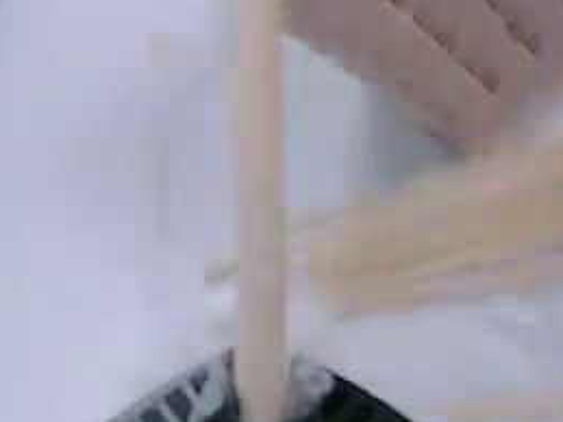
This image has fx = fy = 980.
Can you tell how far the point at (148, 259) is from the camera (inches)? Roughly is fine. 15 in.
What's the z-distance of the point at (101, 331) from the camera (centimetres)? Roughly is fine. It's about 39 cm away.
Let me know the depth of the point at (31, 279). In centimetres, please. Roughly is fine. I'd say 42 cm.
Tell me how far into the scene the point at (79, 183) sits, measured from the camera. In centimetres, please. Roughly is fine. 41 cm or so.
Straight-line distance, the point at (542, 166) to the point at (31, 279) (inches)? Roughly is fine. Roughly 9 in in a straight line.
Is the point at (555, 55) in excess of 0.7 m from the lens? no
